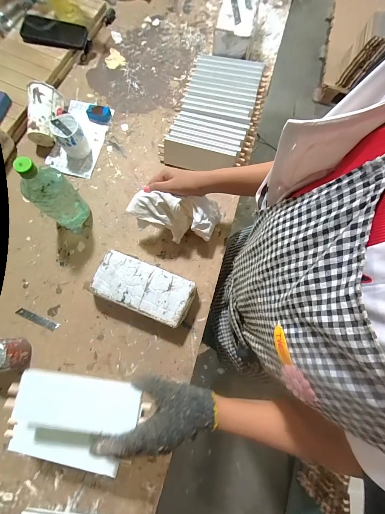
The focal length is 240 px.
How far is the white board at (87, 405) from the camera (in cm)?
35.3
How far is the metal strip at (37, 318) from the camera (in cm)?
52.9
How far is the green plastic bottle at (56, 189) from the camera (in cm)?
50.1
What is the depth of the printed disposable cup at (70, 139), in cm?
61.2
